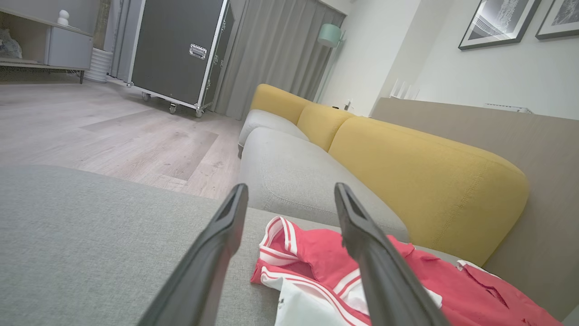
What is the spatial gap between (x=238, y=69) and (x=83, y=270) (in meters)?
3.487

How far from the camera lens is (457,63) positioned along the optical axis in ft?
4.882

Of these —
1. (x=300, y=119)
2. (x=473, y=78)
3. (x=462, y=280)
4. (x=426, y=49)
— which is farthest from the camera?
(x=300, y=119)

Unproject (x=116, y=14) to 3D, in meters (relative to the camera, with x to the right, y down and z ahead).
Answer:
(-2.258, -2.067, 2.724)

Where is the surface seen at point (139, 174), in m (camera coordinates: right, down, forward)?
(-0.722, 0.006, 1.046)

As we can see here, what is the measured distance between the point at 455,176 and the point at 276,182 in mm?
594

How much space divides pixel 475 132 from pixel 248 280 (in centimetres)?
122.8

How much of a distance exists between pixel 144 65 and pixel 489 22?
2763 mm

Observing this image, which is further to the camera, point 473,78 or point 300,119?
point 300,119

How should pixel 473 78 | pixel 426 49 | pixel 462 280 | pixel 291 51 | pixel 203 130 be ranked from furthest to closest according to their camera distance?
1. pixel 291 51
2. pixel 203 130
3. pixel 426 49
4. pixel 473 78
5. pixel 462 280

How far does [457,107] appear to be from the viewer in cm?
113.6

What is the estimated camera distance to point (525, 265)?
2.304 ft

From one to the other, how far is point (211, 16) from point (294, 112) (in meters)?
1.284

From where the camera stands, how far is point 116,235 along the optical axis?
25.1cm

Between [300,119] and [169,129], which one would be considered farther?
[300,119]

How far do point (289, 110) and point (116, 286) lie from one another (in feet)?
8.793

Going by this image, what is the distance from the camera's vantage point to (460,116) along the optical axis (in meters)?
1.105

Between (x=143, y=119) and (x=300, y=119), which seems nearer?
(x=143, y=119)

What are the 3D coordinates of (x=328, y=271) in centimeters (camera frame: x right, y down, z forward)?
(4.6, 11.9, 26.7)

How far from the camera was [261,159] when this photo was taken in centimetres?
86.4

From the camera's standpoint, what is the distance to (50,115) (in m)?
1.251

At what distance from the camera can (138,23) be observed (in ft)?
6.425

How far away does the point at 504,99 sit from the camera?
113.1 centimetres
